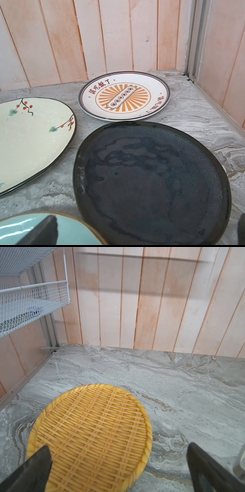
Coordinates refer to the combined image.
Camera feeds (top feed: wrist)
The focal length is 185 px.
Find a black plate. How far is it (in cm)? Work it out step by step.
Location: (150, 189)
Edge pixels: (74, 193), (230, 193)
Size in pixels = 230 - 74 = 156 px
Physical size ~ 17.5 cm
Distance = focal length * physical size / size in pixels = 185 * 17.5 / 156 = 20.8 cm
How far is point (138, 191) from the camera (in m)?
0.219
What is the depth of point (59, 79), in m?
0.462
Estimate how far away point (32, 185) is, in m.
0.236
